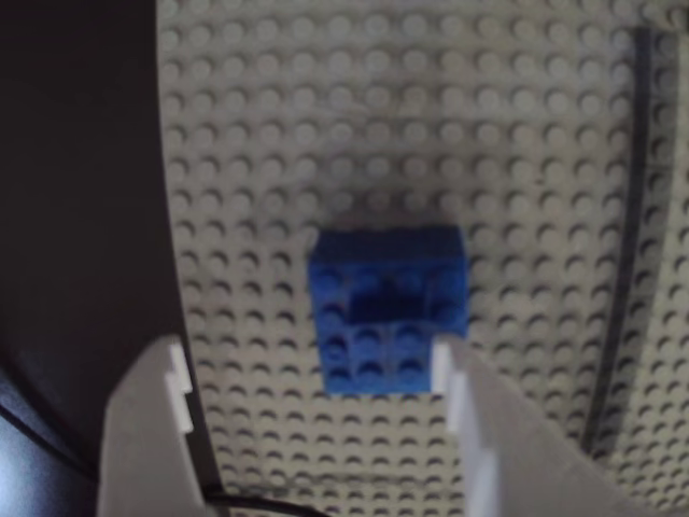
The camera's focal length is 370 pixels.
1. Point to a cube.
column 388, row 307
